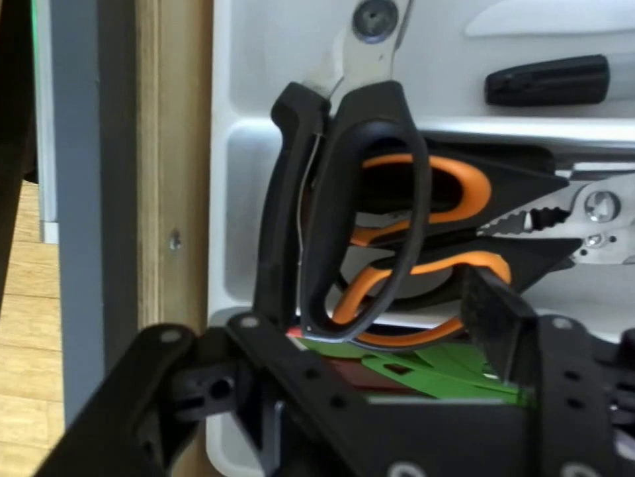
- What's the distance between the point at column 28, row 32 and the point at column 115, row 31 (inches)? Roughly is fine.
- 8 inches
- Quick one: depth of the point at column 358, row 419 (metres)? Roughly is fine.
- 0.08 metres
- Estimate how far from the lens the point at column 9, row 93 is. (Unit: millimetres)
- 340 millimetres
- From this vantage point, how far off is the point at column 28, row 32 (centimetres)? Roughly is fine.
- 33 centimetres
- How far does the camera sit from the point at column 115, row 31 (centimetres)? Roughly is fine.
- 18 centimetres
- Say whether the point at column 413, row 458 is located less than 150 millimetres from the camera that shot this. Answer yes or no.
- yes
